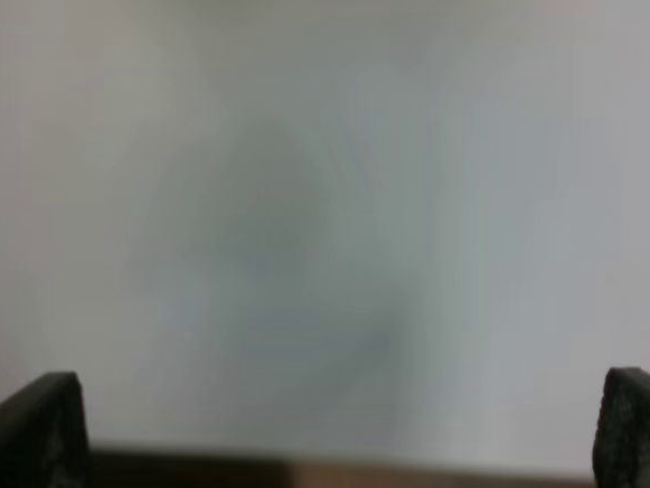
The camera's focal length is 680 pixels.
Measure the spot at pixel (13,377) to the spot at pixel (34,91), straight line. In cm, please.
12.7 cm
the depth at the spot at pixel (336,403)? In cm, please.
30.0 cm
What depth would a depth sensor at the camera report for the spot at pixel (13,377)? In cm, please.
29.8 cm
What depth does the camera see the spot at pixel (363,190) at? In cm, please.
30.9 cm
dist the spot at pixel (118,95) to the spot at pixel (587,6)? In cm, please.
21.9 cm
